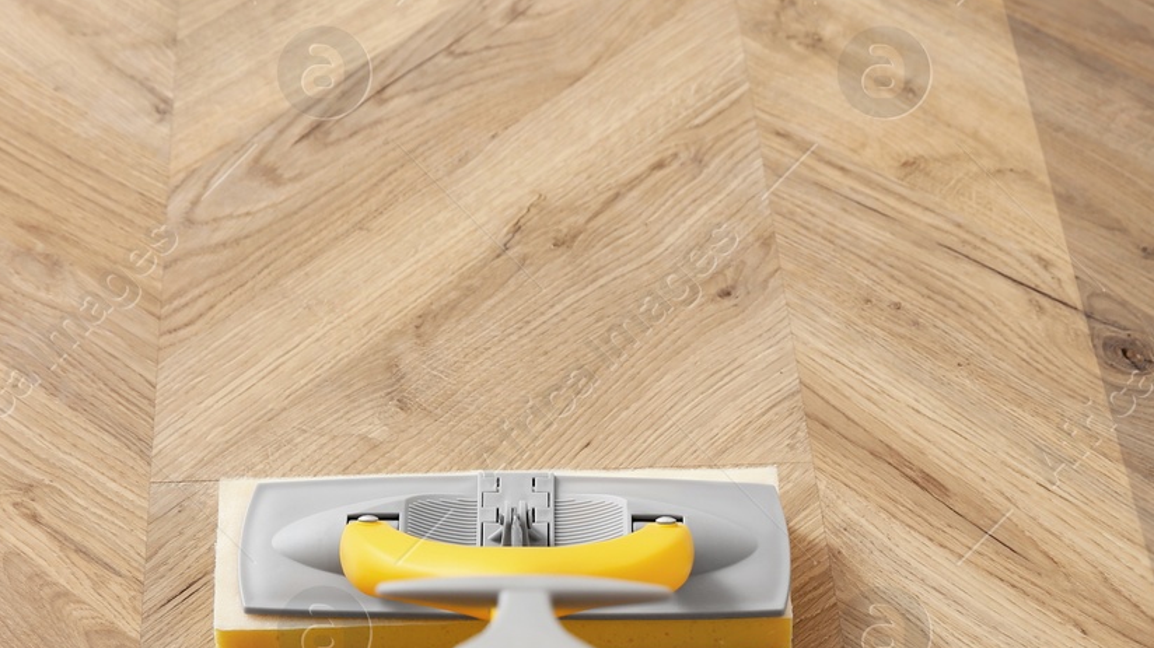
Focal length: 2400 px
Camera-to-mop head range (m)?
Around 1.11 m
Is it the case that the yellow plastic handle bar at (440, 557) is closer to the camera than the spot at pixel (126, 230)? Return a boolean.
True
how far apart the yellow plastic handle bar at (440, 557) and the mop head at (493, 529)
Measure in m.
Around 0.04 m
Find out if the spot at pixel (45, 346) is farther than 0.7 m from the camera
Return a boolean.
True
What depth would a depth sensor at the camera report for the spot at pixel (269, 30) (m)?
Around 1.36 m
